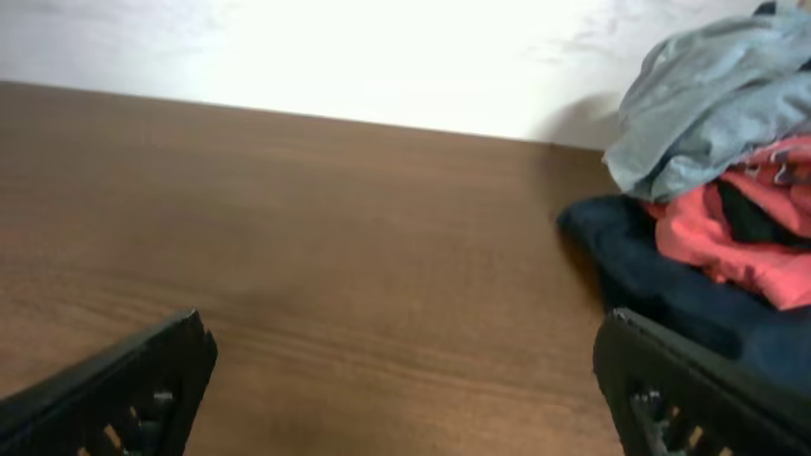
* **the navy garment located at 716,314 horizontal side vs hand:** Right.
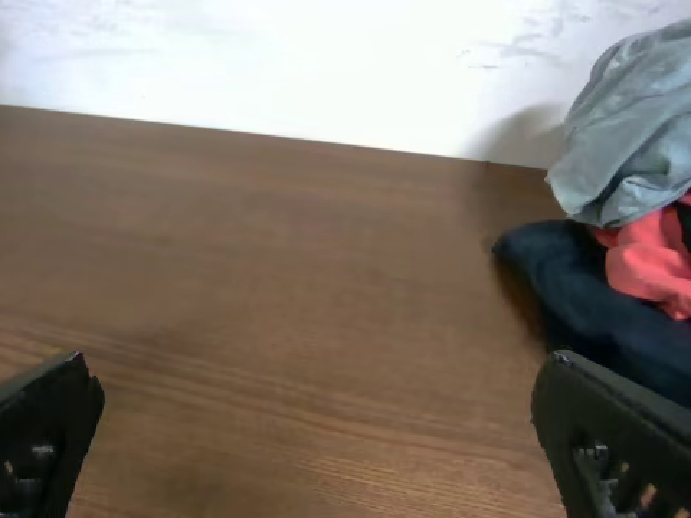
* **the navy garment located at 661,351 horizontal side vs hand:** Right.
